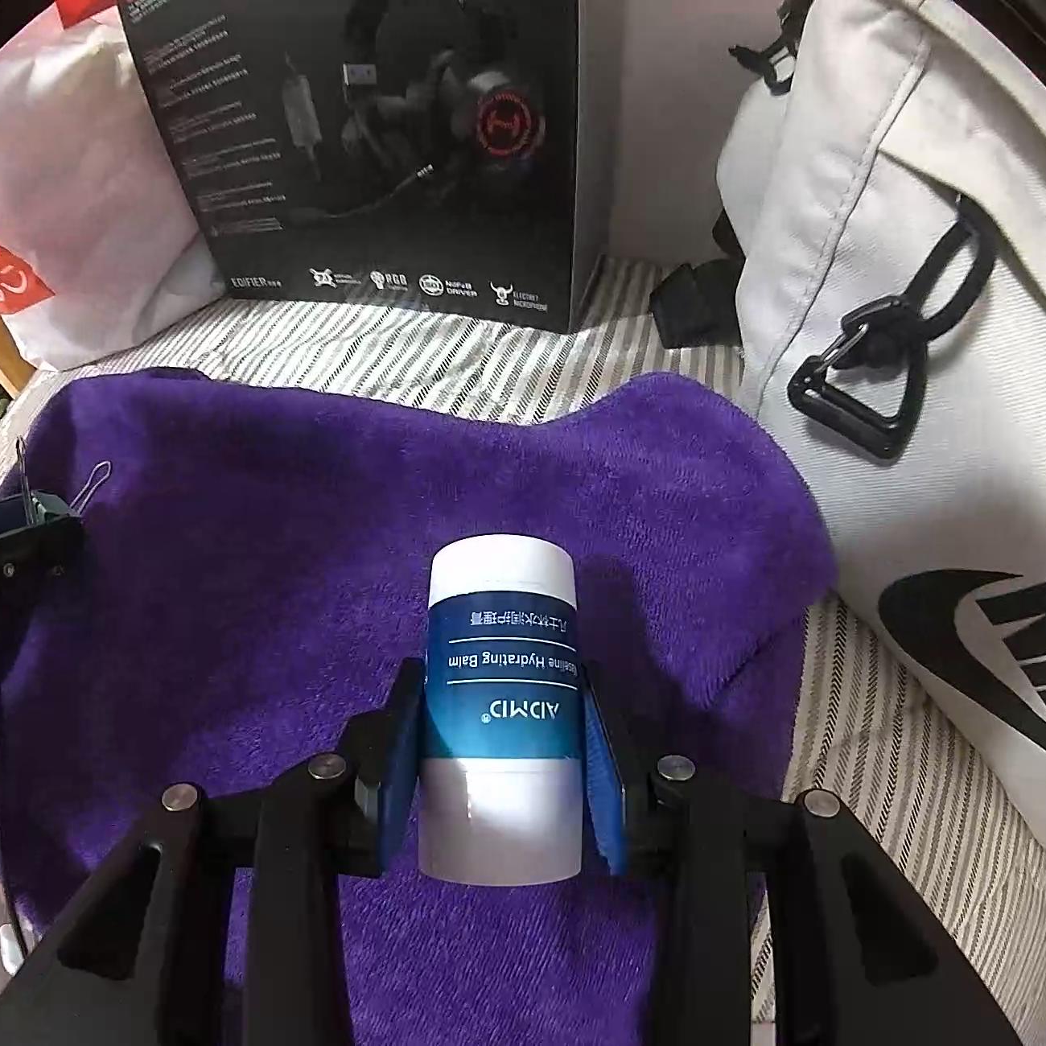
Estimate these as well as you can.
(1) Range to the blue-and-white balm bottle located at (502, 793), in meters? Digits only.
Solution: 0.082
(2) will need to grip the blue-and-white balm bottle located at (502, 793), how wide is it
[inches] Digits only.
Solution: 1.2
